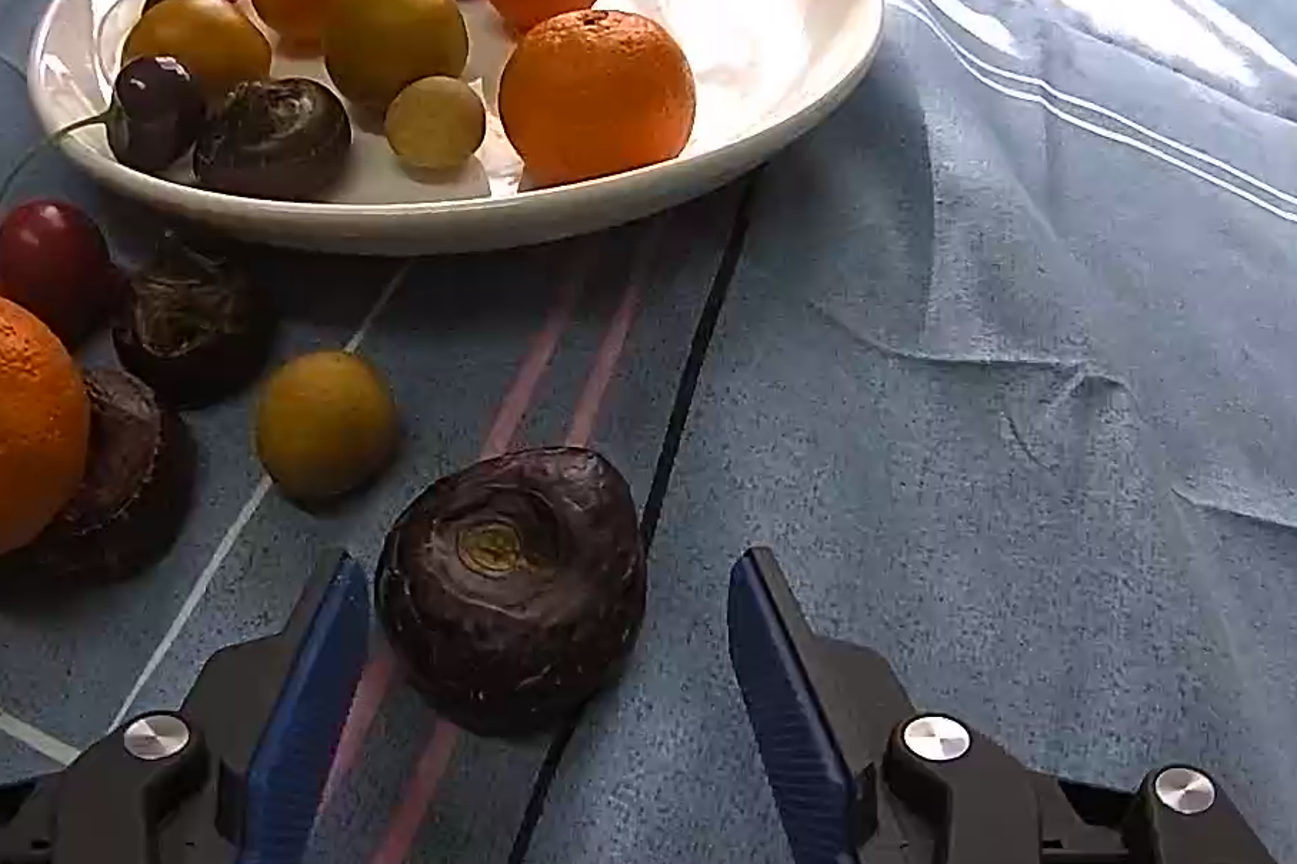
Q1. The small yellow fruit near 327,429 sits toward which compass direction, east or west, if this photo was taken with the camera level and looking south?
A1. east

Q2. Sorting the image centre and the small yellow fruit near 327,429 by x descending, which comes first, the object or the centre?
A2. the centre

